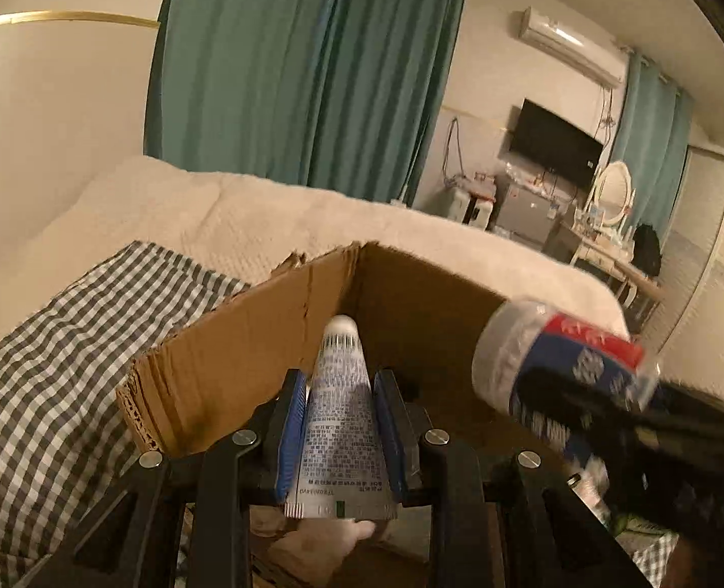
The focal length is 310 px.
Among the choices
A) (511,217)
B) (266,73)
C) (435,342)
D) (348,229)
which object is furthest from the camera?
(511,217)

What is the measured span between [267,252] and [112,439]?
12.81 inches

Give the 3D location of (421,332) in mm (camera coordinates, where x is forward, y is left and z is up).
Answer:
(306, -59, -39)

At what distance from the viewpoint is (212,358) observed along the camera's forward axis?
18.0 cm

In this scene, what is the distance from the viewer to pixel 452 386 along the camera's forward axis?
301 millimetres

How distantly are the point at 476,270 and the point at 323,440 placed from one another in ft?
1.511

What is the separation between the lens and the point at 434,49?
1644mm

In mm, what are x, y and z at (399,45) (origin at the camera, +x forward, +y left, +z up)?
(1687, -308, 1768)

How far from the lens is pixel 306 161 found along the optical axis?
215.2 centimetres

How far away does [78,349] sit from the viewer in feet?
0.709

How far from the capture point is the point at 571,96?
5.032 feet

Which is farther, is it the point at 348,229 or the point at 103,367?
the point at 348,229

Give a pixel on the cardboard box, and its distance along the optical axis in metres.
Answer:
(229, 368), 0.199 metres

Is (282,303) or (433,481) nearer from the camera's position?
(433,481)

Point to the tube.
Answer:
(340, 419)

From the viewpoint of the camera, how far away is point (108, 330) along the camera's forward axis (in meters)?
0.257

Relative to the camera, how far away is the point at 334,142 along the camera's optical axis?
2.130 metres

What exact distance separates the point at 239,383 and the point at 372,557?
171 mm

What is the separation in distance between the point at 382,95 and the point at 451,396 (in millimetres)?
2205
